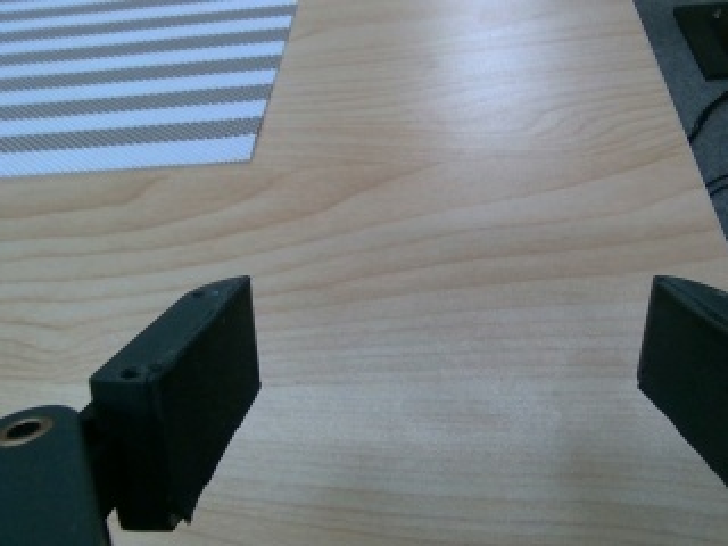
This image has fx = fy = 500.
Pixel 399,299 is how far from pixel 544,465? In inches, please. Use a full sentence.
The 3D distance between pixel 544,465 and pixel 399,299 comes to 2.4 in.
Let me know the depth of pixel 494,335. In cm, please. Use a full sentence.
Measured from the camera, pixel 494,335 is 14.0 cm away.
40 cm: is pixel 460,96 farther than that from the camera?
No.
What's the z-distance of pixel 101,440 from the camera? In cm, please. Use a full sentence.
Along the camera's viewing axis, pixel 101,440 is 6.6 cm out.
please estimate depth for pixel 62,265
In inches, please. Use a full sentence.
In this image, the depth of pixel 62,265 is roughly 7.3 in.
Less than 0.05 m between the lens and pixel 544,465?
No.
